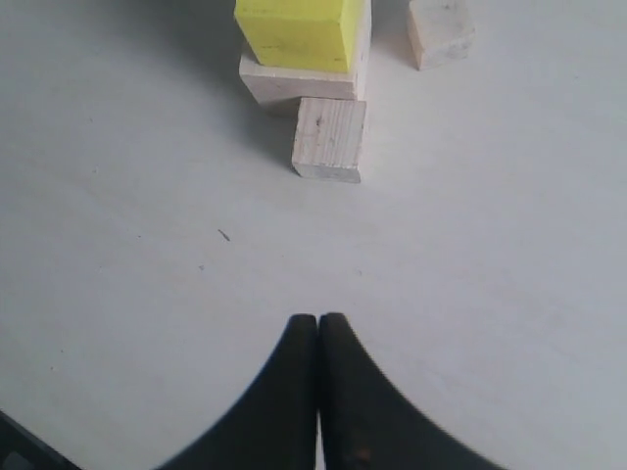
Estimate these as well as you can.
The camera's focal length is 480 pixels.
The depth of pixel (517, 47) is 385 mm.
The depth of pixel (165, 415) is 388 mm.
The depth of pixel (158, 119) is 430 mm.
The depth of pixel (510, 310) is 356 mm.
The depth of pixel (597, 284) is 349 mm.
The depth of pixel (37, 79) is 457 mm.
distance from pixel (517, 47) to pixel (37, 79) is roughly 426 mm
